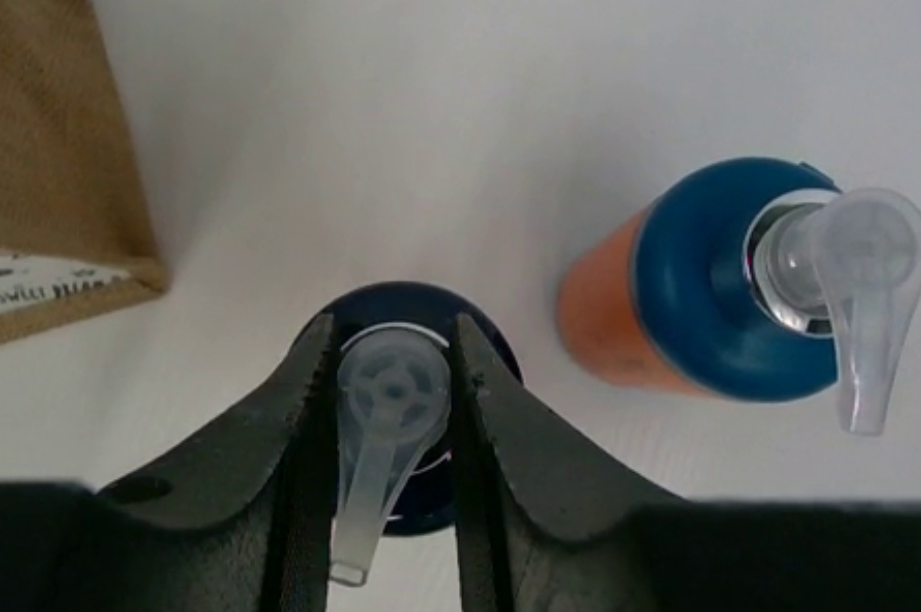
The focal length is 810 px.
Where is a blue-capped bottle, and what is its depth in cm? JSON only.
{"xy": [762, 286], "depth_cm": 15.5}
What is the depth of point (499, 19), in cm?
33.5
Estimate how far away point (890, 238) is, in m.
0.134
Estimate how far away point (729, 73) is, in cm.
32.8
